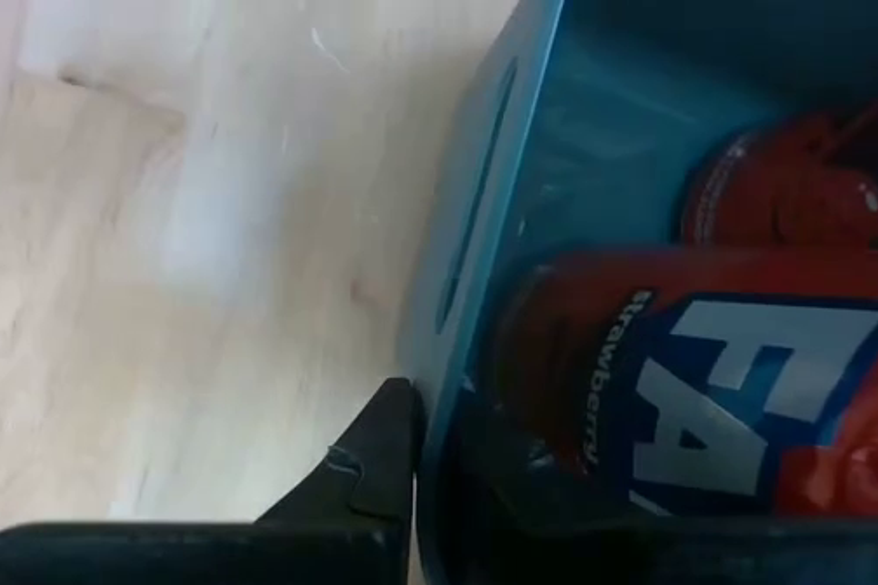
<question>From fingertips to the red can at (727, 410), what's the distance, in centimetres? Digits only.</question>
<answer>4.9</answer>
